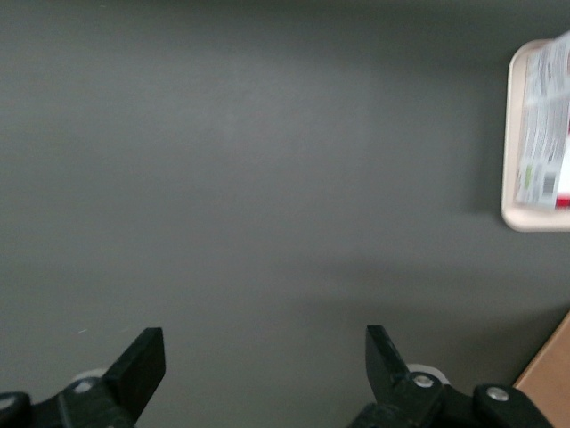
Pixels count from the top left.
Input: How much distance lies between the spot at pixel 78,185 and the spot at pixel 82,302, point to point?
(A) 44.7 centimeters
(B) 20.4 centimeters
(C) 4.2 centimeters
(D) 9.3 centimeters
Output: (B) 20.4 centimeters
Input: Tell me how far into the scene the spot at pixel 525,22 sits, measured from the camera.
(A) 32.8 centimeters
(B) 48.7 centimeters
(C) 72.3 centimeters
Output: (B) 48.7 centimeters
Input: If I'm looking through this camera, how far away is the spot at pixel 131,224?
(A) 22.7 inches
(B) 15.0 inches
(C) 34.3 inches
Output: (A) 22.7 inches
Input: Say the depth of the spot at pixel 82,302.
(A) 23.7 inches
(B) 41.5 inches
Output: (A) 23.7 inches
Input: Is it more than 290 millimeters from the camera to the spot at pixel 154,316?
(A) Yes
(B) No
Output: (A) Yes
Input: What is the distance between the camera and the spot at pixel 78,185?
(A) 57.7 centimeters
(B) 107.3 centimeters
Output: (A) 57.7 centimeters
